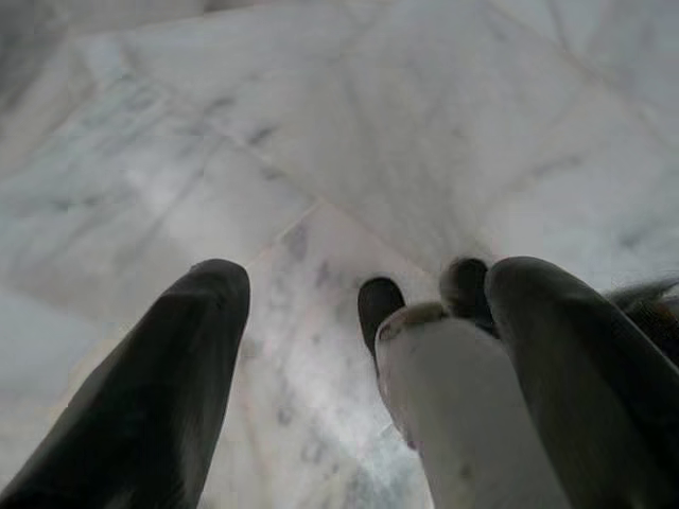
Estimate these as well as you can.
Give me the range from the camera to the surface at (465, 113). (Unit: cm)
63.1cm.

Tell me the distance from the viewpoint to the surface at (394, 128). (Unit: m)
0.627m.

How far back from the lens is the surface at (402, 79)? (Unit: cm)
62.6cm.

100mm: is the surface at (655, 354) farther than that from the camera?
No.

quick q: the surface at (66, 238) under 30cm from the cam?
No.

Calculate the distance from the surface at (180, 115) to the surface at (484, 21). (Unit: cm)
46.4cm.

